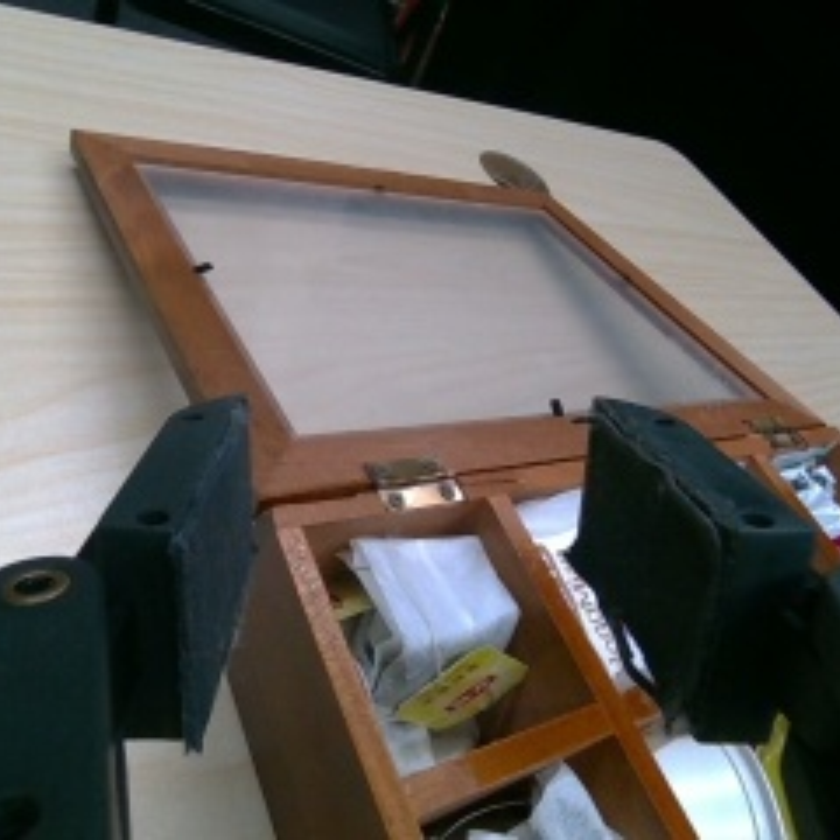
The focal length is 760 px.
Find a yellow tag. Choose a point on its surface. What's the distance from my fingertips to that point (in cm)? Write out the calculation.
Where the fingertips would meet: at (425, 463), depth ≈ 11.2 cm
Yellow tag: at (484, 673), depth ≈ 17.7 cm
Forward = object depth − fingertip depth = 17.7 − 11.2 = 6.5 cm
Right of the fingertips ≈ 2.0 cm
Down from the fingertips ≈ 5.3 cm
Total distance = √(forward² + right² + down²) = √(6.5² + 2.0² + 5.3²) = 8.6 cm
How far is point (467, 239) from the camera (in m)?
0.36
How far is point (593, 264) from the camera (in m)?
0.38
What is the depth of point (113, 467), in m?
0.22
